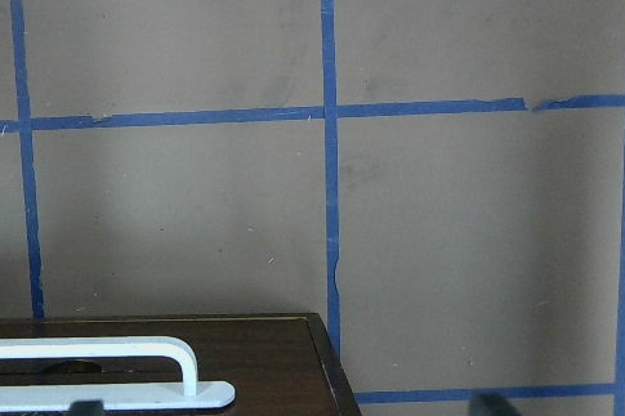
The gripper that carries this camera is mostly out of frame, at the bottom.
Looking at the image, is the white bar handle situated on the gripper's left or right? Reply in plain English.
Left, judging by the image.

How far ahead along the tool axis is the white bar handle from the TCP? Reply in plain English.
0.168 m from the fingertips.

